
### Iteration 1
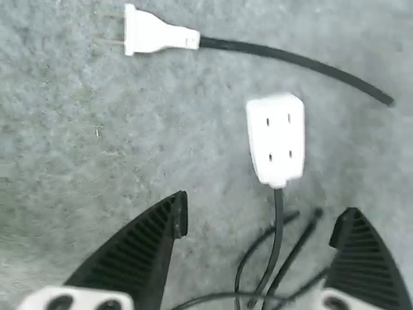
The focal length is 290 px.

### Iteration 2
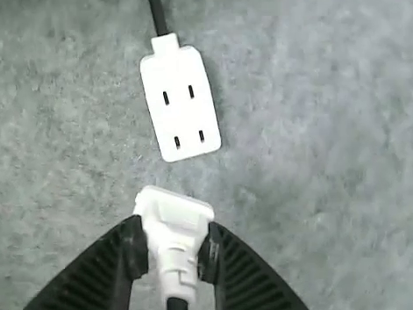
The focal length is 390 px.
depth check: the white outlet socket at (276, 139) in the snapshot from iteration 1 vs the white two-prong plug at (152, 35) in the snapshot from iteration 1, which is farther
the white outlet socket
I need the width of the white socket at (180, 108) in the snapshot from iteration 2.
around 31 mm
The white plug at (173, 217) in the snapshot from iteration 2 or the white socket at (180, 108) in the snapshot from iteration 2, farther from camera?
the white socket
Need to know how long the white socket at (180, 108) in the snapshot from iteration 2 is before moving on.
around 58 mm
